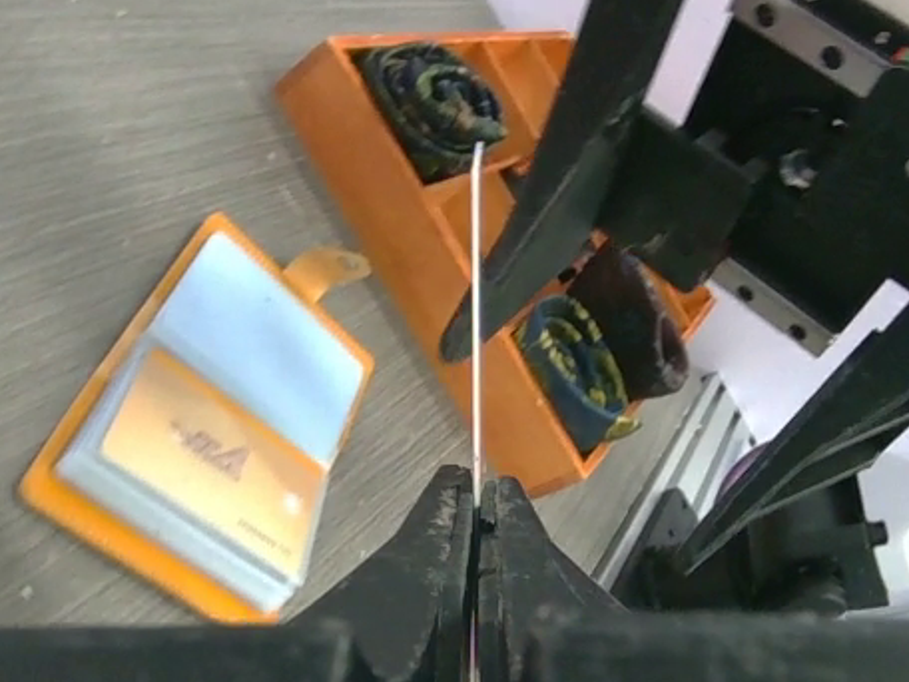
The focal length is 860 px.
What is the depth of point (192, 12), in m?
0.429
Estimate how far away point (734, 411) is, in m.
0.807
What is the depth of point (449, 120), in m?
0.429
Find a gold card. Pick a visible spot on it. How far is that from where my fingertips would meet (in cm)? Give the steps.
Where the fingertips would meet: pixel (471, 492), depth ≈ 14.9 cm
Gold card: pixel (190, 443), depth ≈ 31.0 cm
Forward = object depth - fingertip depth = 31.0 - 14.9 = 16.1 cm
Right of the fingertips ≈ -10.4 cm
Down from the fingertips ≈ 0.2 cm
Distance = √(forward² + right² + down²) = √(16.1² + (-10.4)² + 0.2²) = 19.2 cm
